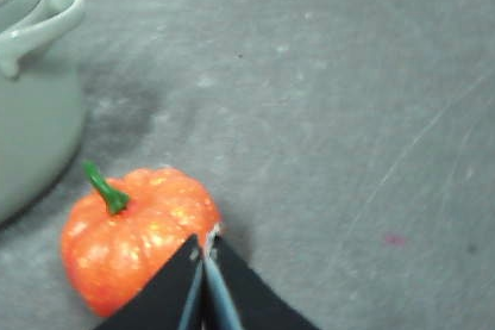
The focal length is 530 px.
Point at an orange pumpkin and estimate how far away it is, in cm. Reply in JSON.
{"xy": [125, 229], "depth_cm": 25.4}
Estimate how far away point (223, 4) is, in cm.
64.8
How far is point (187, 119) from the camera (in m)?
0.436
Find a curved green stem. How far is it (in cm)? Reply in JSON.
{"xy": [114, 198], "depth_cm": 26.3}
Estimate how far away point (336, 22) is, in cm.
54.6
